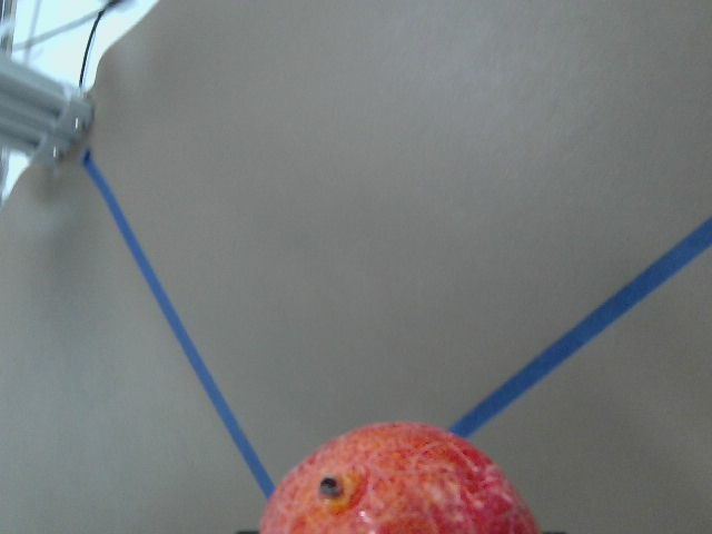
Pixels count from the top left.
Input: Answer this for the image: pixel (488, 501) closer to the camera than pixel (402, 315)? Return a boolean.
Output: true
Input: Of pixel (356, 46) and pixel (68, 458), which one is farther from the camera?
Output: I'd go with pixel (68, 458).
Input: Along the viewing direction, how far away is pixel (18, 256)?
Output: About 46.7cm.
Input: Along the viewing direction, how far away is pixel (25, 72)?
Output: Maybe 42.3cm.
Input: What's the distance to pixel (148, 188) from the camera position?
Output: The depth is 40.6cm.
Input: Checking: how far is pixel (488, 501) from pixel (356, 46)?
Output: Around 28.4cm, point to point.
